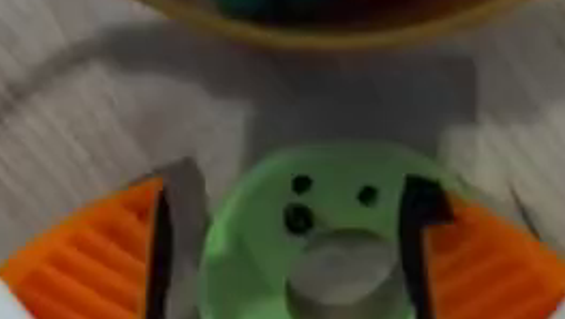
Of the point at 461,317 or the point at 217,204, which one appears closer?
the point at 461,317

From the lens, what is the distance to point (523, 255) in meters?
0.174

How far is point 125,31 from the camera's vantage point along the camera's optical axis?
23.1cm

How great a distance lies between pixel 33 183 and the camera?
0.237 meters

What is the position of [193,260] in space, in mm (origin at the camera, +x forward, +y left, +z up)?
(242, 28, -31)

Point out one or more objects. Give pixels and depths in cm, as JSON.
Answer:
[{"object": "flat round green plastic disc", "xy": [328, 311], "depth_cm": 24.1}]

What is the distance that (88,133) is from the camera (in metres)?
0.235

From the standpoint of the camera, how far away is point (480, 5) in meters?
0.137

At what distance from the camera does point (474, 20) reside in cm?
13.6

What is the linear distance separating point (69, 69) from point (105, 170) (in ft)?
0.104

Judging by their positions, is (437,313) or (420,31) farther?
(437,313)

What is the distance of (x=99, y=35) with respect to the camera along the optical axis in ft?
0.758

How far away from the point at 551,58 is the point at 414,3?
8.4 cm

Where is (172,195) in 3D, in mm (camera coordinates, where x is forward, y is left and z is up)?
(239, 34, -11)

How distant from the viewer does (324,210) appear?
22.1cm

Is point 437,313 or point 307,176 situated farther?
point 307,176

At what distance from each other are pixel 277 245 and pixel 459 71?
76 millimetres

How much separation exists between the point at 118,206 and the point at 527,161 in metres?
0.128
